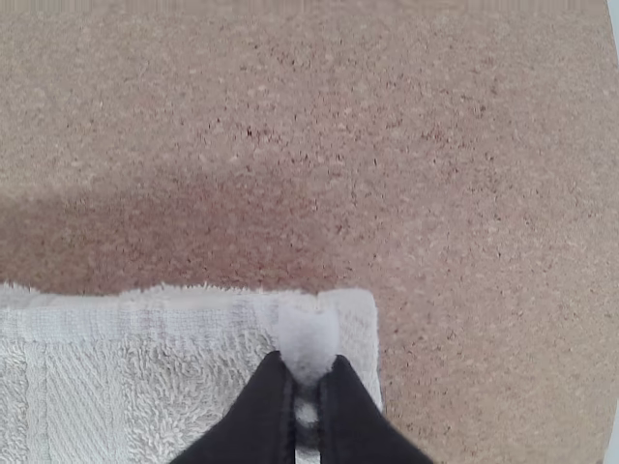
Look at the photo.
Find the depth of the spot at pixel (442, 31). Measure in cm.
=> ~15.3 cm
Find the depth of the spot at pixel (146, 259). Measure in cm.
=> ~14.2 cm
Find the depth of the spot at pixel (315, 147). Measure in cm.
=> ~14.7 cm
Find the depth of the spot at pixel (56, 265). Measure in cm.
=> ~14.0 cm
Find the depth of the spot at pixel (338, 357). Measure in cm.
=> ~9.1 cm
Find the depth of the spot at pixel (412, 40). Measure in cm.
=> ~15.2 cm
